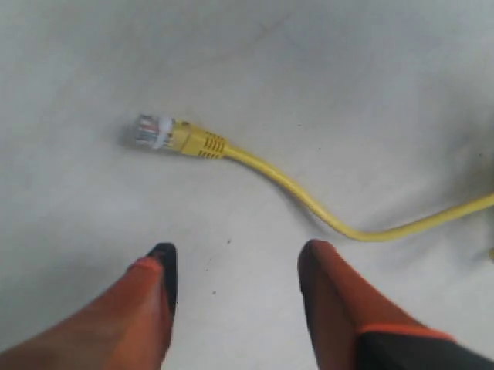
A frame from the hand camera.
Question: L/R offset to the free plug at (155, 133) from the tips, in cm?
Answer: I'd say 3.3 cm left.

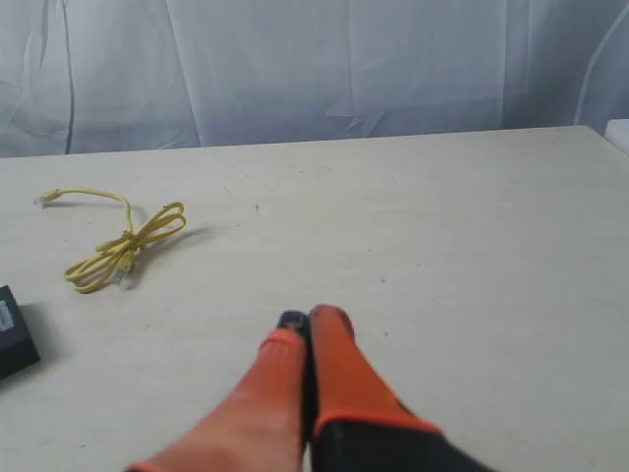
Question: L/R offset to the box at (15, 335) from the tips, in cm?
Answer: I'd say 21.5 cm left.

